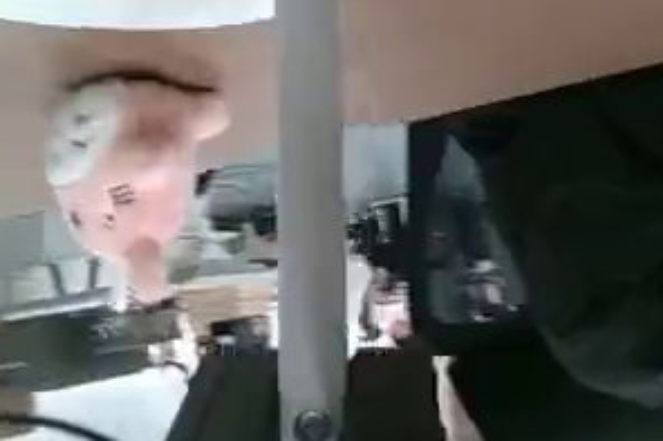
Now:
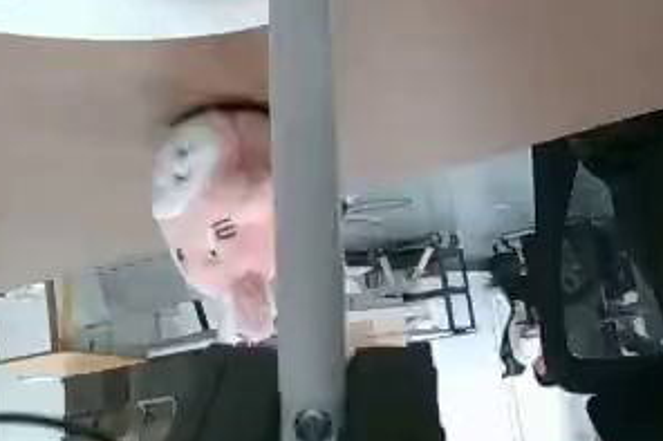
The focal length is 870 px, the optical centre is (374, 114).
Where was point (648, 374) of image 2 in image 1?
[503, 339]
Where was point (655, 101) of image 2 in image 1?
[531, 88]
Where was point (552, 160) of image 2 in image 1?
[427, 136]
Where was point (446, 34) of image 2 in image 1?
[349, 18]
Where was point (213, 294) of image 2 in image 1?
[111, 258]
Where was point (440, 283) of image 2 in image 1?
hidden
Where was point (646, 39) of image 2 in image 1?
[529, 32]
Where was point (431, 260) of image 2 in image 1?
hidden
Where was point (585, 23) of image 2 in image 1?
[477, 15]
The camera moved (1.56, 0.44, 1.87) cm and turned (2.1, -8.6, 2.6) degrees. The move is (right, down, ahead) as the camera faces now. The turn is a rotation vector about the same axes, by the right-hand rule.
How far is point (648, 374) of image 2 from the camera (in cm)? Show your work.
In image 1: (503, 339)
Lens distortion: small
Without the rotation = (503, 339) rotated by (-2.1, 8.6, -2.6) degrees = (654, 373)
Disparity in x = 654 - 648 = 6 px, too small to triangulate
Depth by eye: about 102.0 cm
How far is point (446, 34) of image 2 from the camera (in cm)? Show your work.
In image 1: (349, 18)
Lens distortion: small
Without the rotation = (349, 18) rotated by (-2.1, 8.6, -2.6) degrees = (476, 48)
Disparity in x = 476 - 446 = 30 px
Pixels from centre = 476 - 374 = 102 px
Depth = (focal length * move right - pixels from centre * move ahead) / disparity = (870 * 1.56 - 102 * 1.87) / 30 = (1357.2 - 190.74) / 30 = 1166.46 / 30 = 38.9 cm
